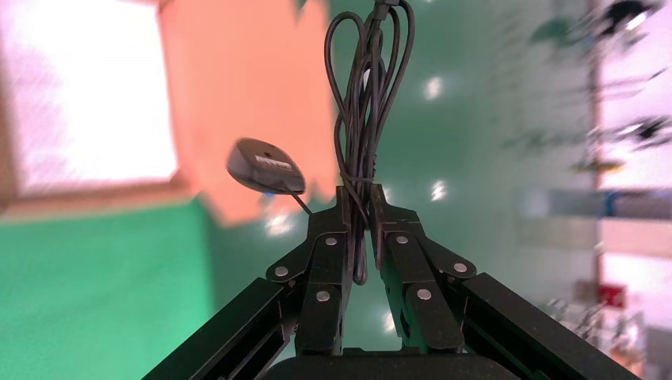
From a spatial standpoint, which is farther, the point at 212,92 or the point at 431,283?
the point at 212,92

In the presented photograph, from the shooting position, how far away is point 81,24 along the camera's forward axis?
1.019 feet

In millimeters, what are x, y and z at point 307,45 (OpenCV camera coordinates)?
(-42, -197, 458)

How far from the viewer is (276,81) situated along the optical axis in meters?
0.431

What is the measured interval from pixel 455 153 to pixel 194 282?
79.5cm

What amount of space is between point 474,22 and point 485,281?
114.6cm

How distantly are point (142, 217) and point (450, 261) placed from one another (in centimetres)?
33.9

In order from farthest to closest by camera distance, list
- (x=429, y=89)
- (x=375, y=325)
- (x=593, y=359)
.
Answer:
(x=429, y=89) → (x=375, y=325) → (x=593, y=359)

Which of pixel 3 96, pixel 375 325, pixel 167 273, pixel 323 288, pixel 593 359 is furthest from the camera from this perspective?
pixel 375 325

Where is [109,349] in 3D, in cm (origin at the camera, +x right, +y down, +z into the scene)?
(-22.1, 15.1, 33.1)

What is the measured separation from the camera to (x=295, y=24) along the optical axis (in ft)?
1.452

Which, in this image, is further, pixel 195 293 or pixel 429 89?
pixel 429 89

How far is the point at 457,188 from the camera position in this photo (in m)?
0.995

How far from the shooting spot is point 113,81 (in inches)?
12.87

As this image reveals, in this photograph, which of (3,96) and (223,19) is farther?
(223,19)

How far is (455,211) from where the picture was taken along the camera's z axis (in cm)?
99.2

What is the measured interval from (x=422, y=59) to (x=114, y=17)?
0.675 meters

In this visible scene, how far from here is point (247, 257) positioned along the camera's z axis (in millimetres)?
439

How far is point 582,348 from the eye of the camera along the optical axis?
0.073 meters

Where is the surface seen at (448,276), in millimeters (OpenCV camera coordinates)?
(31, 24, 99)

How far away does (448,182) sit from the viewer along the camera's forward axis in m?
0.951

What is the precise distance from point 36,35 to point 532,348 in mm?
403

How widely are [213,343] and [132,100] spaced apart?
0.340 meters
